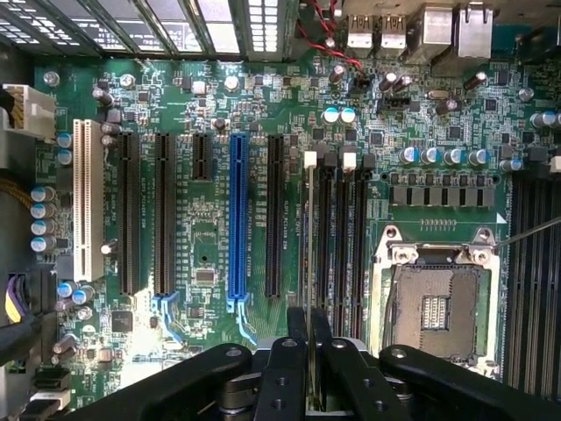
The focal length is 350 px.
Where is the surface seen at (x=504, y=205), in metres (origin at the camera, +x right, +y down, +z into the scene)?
(0.132, -0.005, 0.201)

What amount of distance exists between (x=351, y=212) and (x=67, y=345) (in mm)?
177

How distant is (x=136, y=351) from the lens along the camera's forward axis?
0.199 m

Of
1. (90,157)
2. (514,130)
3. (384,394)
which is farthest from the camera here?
(514,130)

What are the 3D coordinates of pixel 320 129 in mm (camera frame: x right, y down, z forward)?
(23, -48, 196)

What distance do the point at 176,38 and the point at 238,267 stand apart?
0.404 ft

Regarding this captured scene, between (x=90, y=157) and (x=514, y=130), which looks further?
(x=514, y=130)

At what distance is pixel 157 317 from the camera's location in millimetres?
199

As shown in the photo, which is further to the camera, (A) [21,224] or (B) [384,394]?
(A) [21,224]

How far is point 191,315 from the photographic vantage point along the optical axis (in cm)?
19.8

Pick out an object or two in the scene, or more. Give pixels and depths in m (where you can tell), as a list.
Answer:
- ram (309, 263)
- empty CPU socket (435, 307): 0.201 m

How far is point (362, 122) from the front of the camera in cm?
19.7

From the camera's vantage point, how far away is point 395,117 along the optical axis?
0.647 feet

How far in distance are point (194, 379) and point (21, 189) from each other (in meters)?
0.164

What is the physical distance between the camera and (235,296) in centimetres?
18.8

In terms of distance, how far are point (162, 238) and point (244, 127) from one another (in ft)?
0.253

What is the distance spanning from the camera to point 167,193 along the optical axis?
19.0cm

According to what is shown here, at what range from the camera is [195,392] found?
86 mm
